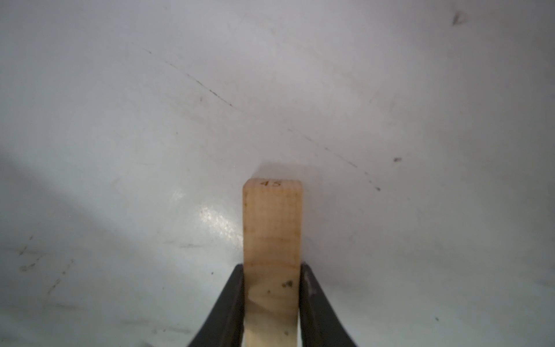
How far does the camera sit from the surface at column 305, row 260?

The surface at column 305, row 260 sits about 97 millimetres away.

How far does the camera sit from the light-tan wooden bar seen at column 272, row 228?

The light-tan wooden bar seen at column 272, row 228 sits about 80 millimetres away.

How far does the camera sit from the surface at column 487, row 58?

The surface at column 487, row 58 sits about 73 millimetres away.

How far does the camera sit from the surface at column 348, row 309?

The surface at column 348, row 309 sits about 98 millimetres away.

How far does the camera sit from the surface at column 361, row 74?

The surface at column 361, row 74 sits about 79 millimetres away.

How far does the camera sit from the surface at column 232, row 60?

The surface at column 232, row 60 sits about 85 millimetres away.

